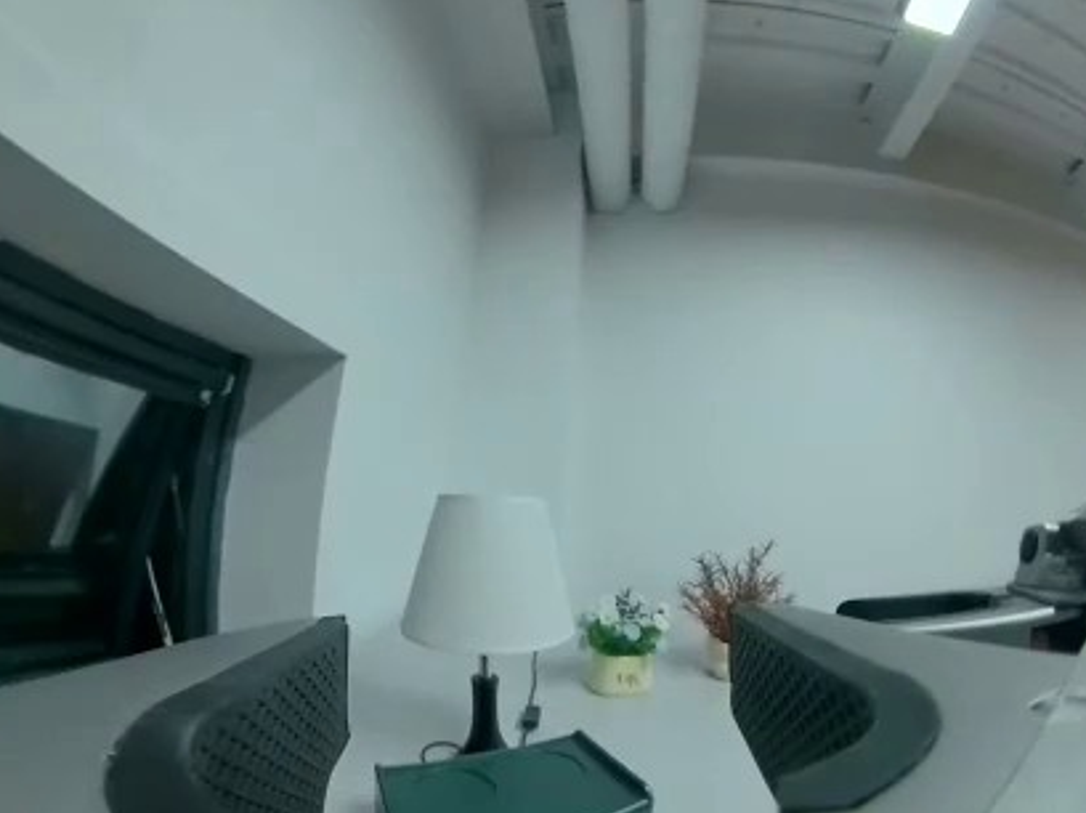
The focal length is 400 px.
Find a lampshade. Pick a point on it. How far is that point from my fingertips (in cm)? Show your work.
Where the fingertips would meet: at (561, 585), depth ≈ 11.0 cm
Lampshade: at (489, 593), depth ≈ 38.5 cm
Forward = object depth - fingertip depth = 38.5 - 11.0 = 27.5 cm
Right of the fingertips ≈ -5.3 cm
Down from the fingertips ≈ 14.4 cm
Total distance = √(forward² + right² + down²) = √(27.5² + (-5.3)² + 14.4²) = 31.5 cm
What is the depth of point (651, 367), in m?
1.420
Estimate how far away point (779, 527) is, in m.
1.229
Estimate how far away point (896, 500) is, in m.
1.158
